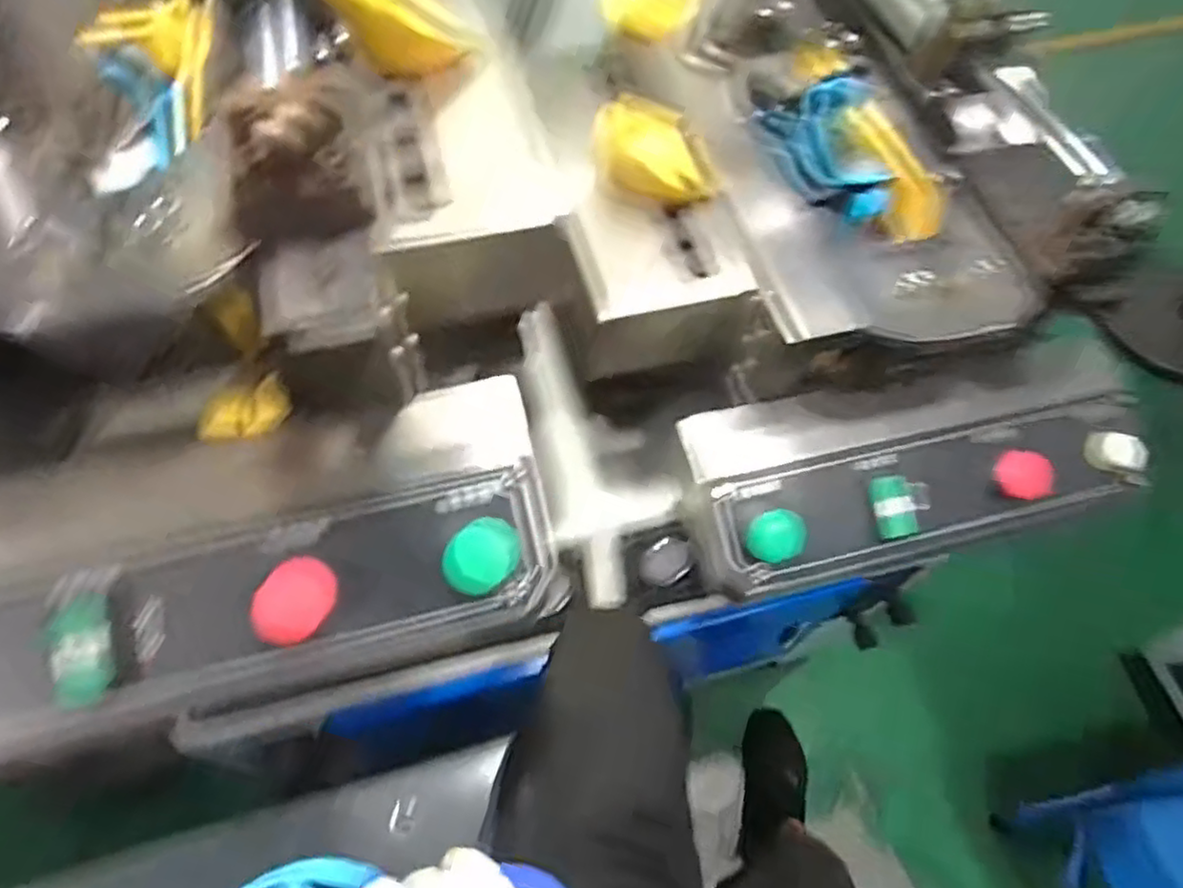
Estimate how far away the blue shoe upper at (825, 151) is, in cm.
65.0
